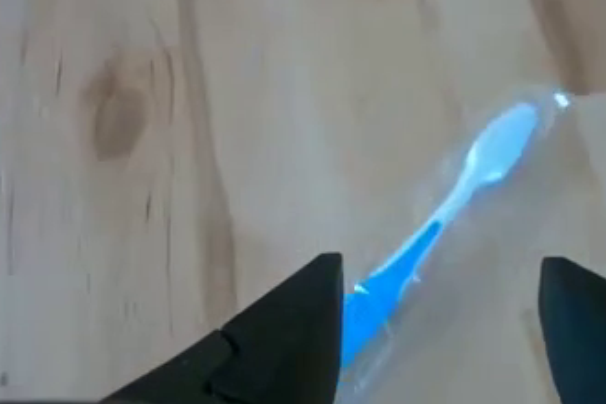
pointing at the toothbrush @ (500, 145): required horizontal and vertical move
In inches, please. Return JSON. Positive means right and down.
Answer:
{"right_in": 1.0, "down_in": -0.1}
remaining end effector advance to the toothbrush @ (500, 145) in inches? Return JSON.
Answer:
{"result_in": 3.4}
